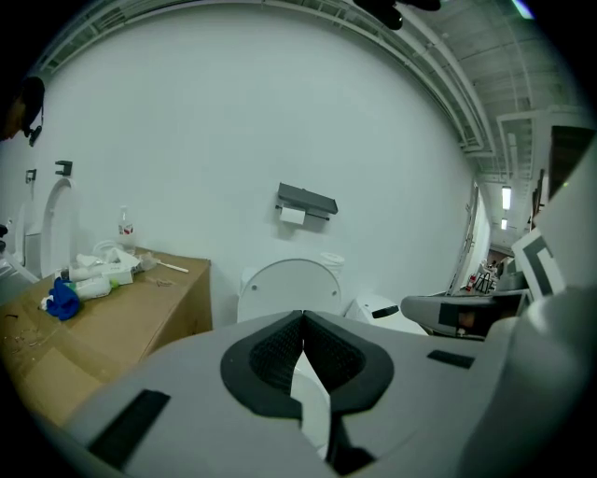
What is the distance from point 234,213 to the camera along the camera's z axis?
60.5 cm

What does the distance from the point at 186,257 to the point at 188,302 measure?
11.63 inches

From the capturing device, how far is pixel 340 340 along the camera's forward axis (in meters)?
0.066

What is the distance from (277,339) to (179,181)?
2.464ft

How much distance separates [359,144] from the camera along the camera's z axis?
26.47 inches

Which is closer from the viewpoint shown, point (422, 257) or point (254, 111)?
point (254, 111)

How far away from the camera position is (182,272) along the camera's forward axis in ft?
1.530

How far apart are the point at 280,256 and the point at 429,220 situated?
4.355 feet

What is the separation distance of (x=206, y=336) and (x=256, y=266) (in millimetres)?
657

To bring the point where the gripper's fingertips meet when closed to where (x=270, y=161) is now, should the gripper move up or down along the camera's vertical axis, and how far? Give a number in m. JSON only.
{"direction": "up", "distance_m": 0.413}

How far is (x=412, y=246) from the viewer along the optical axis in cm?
99.1

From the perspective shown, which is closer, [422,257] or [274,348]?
[274,348]

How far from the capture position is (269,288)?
0.418 metres

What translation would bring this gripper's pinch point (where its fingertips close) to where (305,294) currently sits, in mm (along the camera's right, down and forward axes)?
(13, 129, 342)

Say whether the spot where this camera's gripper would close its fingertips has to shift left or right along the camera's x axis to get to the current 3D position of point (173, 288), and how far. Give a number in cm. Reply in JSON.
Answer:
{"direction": "left", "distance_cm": 42.6}

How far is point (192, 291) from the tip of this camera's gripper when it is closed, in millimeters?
506

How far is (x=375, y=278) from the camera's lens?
936mm

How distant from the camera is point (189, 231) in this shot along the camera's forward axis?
564 mm

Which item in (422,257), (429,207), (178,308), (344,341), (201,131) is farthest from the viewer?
(422,257)

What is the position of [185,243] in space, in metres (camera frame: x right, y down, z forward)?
(-0.545, 0.015, 0.568)

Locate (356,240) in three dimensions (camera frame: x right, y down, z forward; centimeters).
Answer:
(34.5, 0.2, 81.3)

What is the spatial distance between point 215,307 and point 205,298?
143mm

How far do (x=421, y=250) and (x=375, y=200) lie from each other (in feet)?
2.530

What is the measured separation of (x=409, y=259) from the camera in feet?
3.319

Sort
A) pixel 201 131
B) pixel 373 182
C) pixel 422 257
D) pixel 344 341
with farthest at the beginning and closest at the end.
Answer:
pixel 422 257 → pixel 373 182 → pixel 201 131 → pixel 344 341

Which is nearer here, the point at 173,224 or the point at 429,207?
the point at 173,224

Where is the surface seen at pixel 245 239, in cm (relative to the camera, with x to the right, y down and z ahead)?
(-25.5, -0.3, 64.8)
